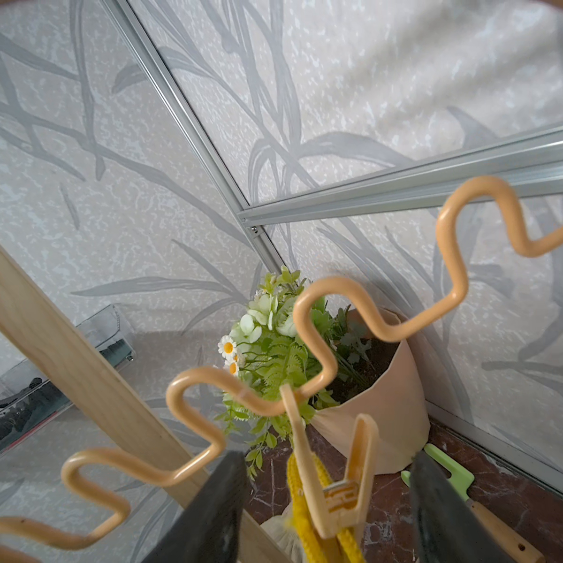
Current distance from fingertips to the beige clip at 348,491? I need it in inches. 1.2 inches
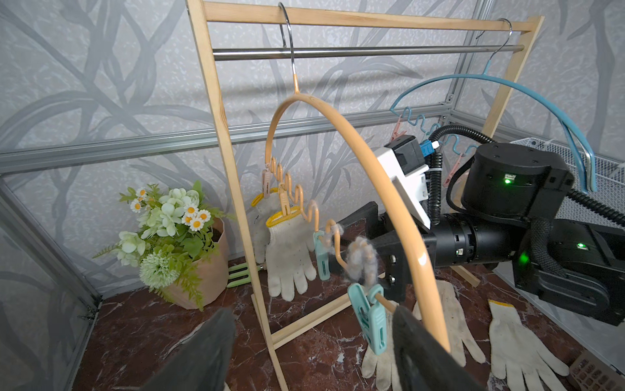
Current distance from fingertips to the wooden rack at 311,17? I need it in inches. 10.8 inches
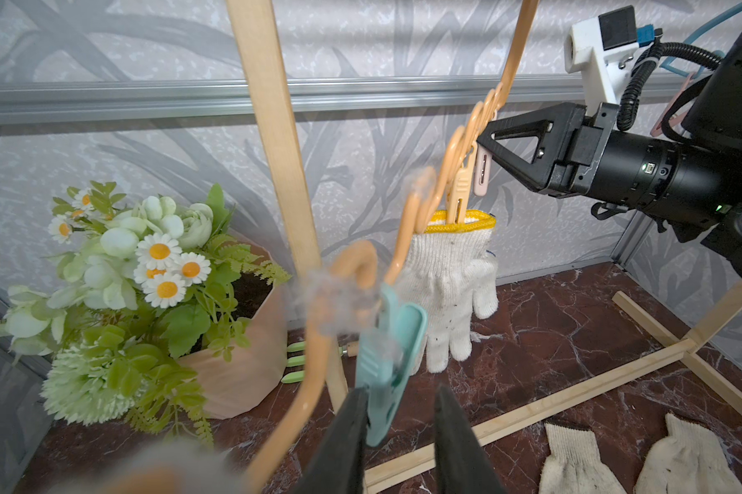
Current distance from fingertips to the white glove at 575,472? I need it in inches. 17.1 inches
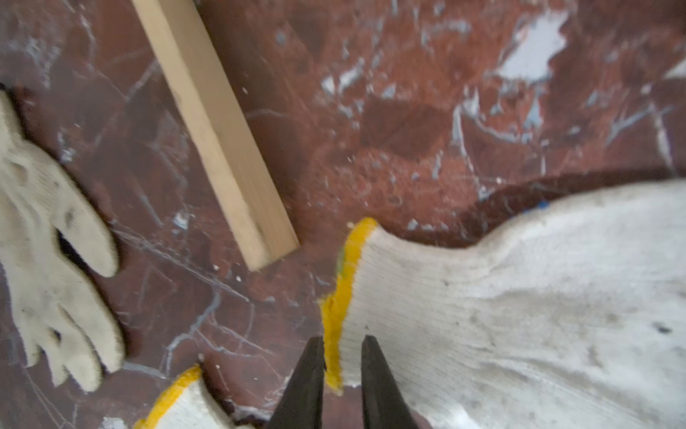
Current distance from fingertips to the glove at 65,322? I need it in inches. 8.7 inches
